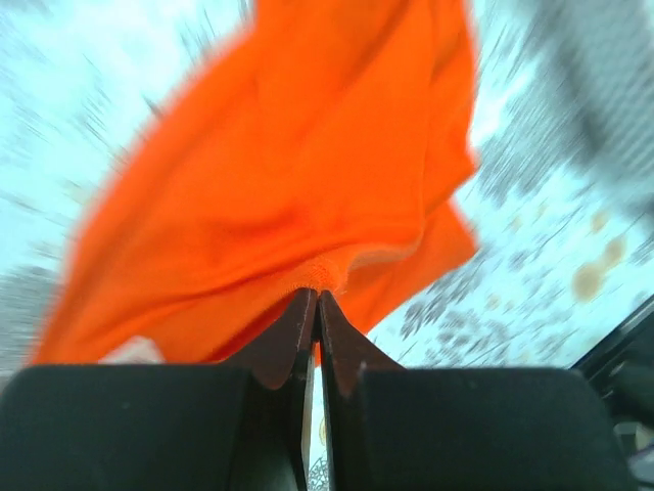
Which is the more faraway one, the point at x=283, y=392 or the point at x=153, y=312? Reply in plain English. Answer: Between the point at x=283, y=392 and the point at x=153, y=312, the one lying at greater depth is the point at x=153, y=312.
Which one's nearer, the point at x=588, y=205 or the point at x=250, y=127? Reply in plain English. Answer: From the camera's viewpoint, the closer of the point at x=588, y=205 and the point at x=250, y=127 is the point at x=250, y=127.
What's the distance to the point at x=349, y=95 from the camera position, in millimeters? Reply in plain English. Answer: The distance between the lens and the point at x=349, y=95 is 242 millimeters.
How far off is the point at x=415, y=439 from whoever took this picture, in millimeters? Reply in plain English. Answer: The camera sees the point at x=415, y=439 at a depth of 30 millimeters.
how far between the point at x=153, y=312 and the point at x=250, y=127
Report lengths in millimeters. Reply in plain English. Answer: The segment joining the point at x=153, y=312 and the point at x=250, y=127 has a length of 122 millimeters.
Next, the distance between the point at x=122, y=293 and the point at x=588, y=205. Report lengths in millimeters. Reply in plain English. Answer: In the real scene, the point at x=122, y=293 and the point at x=588, y=205 are separated by 379 millimeters, point to point.
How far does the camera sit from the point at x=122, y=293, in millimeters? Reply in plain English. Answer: Looking through the camera, the point at x=122, y=293 is about 224 millimeters away.
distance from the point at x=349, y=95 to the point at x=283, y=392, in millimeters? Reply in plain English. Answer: The 3D distance between the point at x=349, y=95 and the point at x=283, y=392 comes to 229 millimeters.
